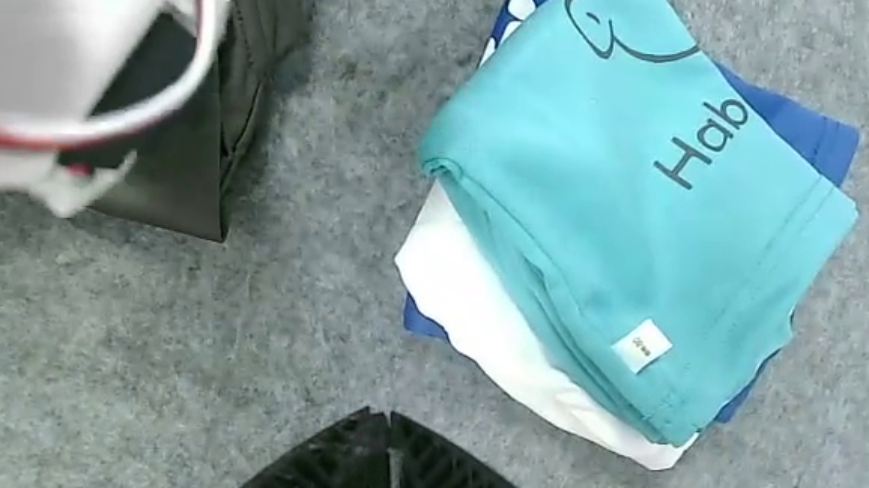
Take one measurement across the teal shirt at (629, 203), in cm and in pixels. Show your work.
Actual span ≈ 16.2 cm
Edges: (493, 55), (769, 355)
Span in pixels = √((769 − 493)² + (355 − 55)²) = 408 px
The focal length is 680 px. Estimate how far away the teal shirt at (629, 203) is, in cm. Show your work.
Distance from the camera = focal length × actual span / span in pixels = 680 × 16.2 / 408 = 27.0 cm
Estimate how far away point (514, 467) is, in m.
0.315
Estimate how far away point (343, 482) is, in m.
0.113
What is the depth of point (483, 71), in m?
0.240
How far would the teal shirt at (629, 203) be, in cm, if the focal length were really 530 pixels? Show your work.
Distance from the camera = focal length × actual span / span in pixels = 530 × 16.2 / 408 = 21.0 cm
